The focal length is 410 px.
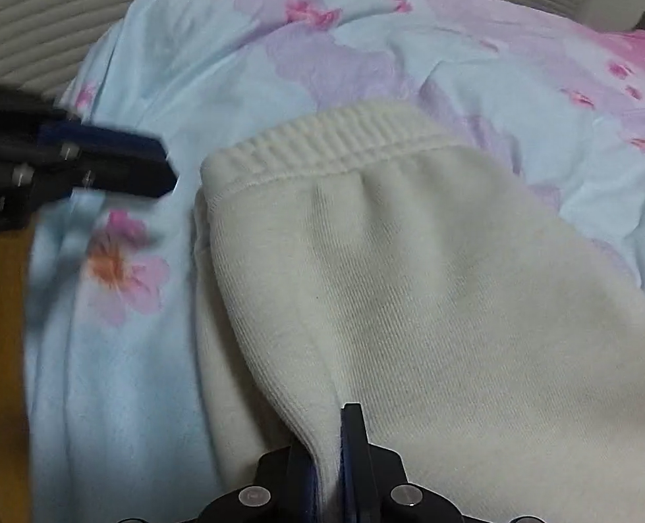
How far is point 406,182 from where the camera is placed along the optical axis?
6.70 inches

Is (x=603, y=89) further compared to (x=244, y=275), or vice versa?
(x=603, y=89)

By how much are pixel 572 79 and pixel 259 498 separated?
1.834ft

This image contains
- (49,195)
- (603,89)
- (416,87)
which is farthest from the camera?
(603,89)

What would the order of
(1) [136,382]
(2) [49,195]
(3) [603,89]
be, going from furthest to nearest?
(3) [603,89], (1) [136,382], (2) [49,195]

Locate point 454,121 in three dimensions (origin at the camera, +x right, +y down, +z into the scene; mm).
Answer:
(98, -108, 285)

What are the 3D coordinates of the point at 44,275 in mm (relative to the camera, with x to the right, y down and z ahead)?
(-138, 3, 169)

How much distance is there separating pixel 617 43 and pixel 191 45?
117.6 centimetres

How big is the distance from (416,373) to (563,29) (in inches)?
35.67

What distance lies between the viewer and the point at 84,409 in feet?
0.41

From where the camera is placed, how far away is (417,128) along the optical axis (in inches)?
7.81

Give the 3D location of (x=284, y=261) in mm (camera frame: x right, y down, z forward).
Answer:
(-13, 0, 135)

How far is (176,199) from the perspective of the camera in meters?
0.20

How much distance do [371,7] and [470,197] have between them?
1.322 feet

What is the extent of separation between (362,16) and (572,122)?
260 mm

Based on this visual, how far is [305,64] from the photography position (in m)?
0.31

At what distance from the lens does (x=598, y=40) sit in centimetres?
70.6

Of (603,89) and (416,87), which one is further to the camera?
(603,89)

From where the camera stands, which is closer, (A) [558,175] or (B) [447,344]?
(B) [447,344]

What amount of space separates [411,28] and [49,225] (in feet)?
1.37

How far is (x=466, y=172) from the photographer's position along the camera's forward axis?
0.18 metres

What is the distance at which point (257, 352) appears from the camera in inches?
4.41

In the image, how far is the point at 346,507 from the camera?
0.08 m
